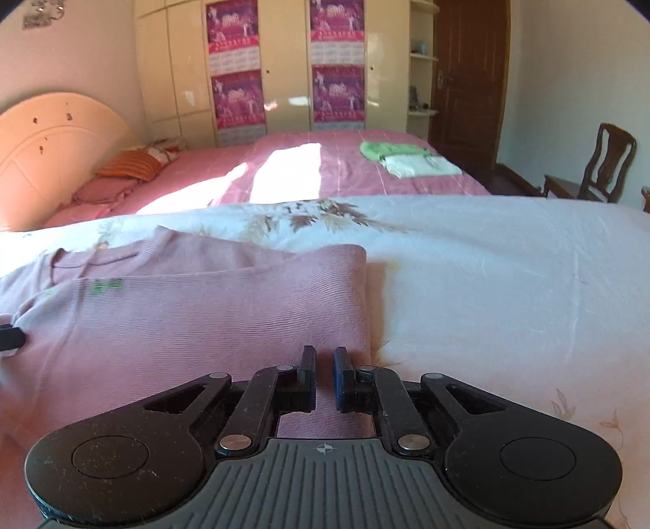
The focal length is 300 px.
So which is further, the dark door at (467, 73) or point (170, 60)? Tell me briefly. The dark door at (467, 73) is the farther one.
How far off is the pink cover at (325, 171) from whoever took this picture, in millimeters? Tell me briefly. Depth: 1054 mm.
Point (515, 367) and the sweater at (183, 309): which is further from the camera? Tell me briefly. The sweater at (183, 309).
distance from camera to point (175, 265), in millimeters? Tell me briefly. About 228 mm.
how far the pink cover at (325, 171) from the sweater at (183, 309)
In millimeters, please. Tell me briefly. Looks like 966 mm.
